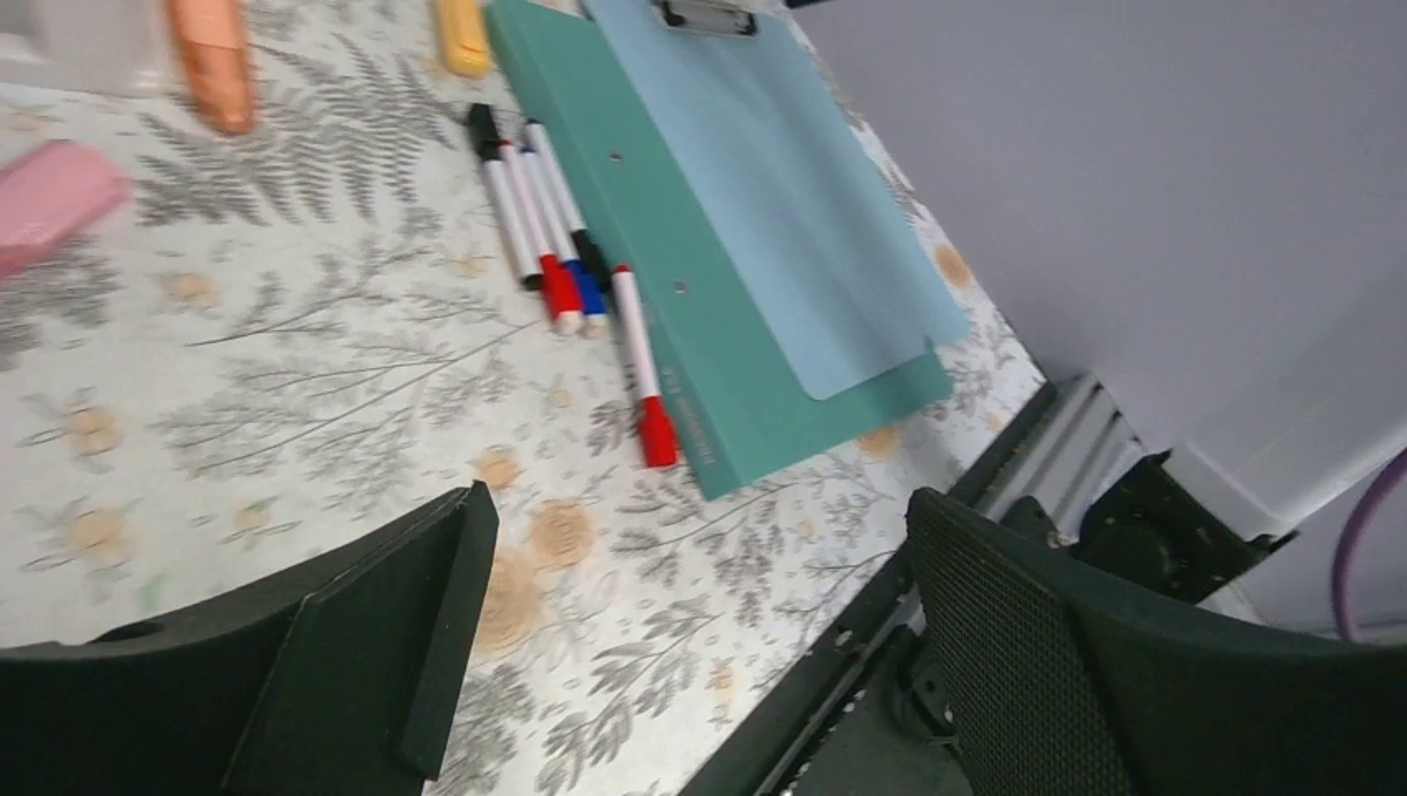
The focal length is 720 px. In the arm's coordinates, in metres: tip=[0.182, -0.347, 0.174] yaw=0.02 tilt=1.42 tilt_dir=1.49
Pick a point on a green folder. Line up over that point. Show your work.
Green folder: pixel (754, 427)
Going straight down, the gripper lands at: (464, 636)
Error right in the picture ≈ 0.126 m
Error up in the picture ≈ 0.118 m
Picture right, in the arm's axes = (cos(yaw), sin(yaw)) = (cos(0.02), sin(0.02)) = (1.000, 0.020)
Picture up, in the arm's axes = (-sin(yaw), cos(yaw)) = (-0.020, 1.000)
Move = error right × picture right + error up × picture up = 0.126 × (1.000, 0.020) + 0.118 × (-0.020, 1.000) = (0.124, 0.121) m
Target = tip + move = (0.182, -0.347) + (0.124, 0.121) = (0.306, -0.226) m
Length of the move = √(0.124² + 0.121²) = 0.173 m
Lined up before moving (within 0.02 m)? 0.173 ≥ 0.02, so no
